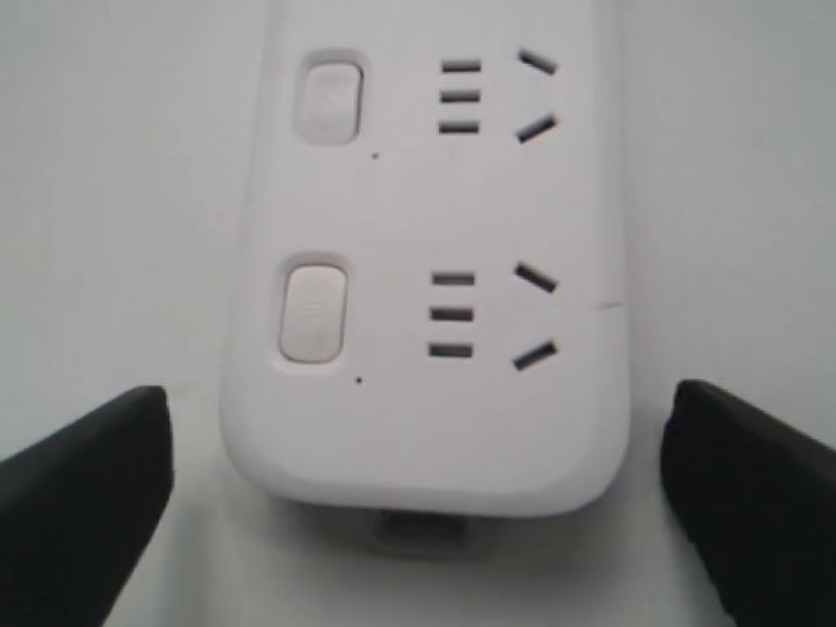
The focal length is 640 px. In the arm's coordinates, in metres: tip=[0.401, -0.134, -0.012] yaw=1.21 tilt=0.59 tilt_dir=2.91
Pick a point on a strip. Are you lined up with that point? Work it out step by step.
Strip: at (431, 405)
Where the gripper would land: (424, 455)
Offset right in the picture ≈ 0.002 m
Offset up in the picture ≈ 0.009 m
Picture right, in the arm's axes = (cos(yaw), sin(yaw)) = (cos(1.21), sin(1.21)) = (0.353, 0.936)
Picture up, in the arm's axes = (-sin(yaw), cos(yaw)) = (-0.936, 0.353)
Move = offset right · picture right + offset up · picture up = 0.002 · (0.353, 0.936) + 0.009 · (-0.936, 0.353) = (-0.008, 0.005) m
Goal = tip + move = (0.401, -0.134) + (-0.008, 0.005) = (0.393, -0.129) m
Distance to move = √((-0.008)² + 0.005²) = 0.009 m
Lined up (within 0.02 m)? 0.009 < 0.02, so yes
